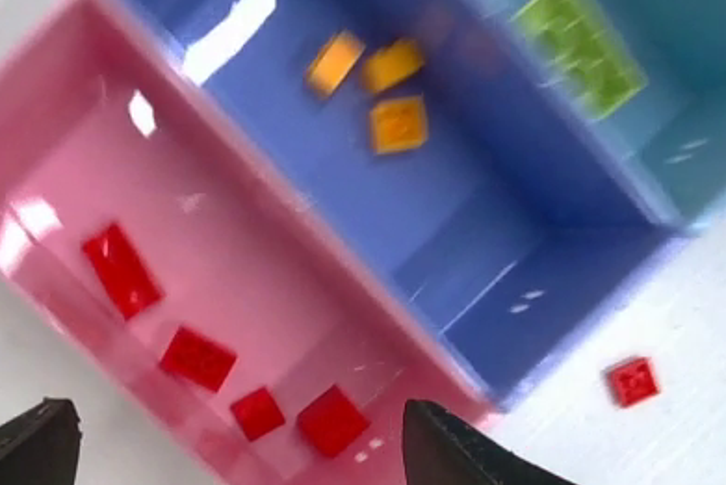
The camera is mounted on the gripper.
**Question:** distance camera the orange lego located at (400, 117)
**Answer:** 0.269 meters

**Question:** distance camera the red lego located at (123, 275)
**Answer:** 0.267 meters

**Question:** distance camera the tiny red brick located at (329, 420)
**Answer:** 0.276 meters

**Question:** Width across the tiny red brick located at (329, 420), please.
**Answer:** 0.022 meters

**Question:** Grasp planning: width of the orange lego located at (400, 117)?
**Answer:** 0.021 meters

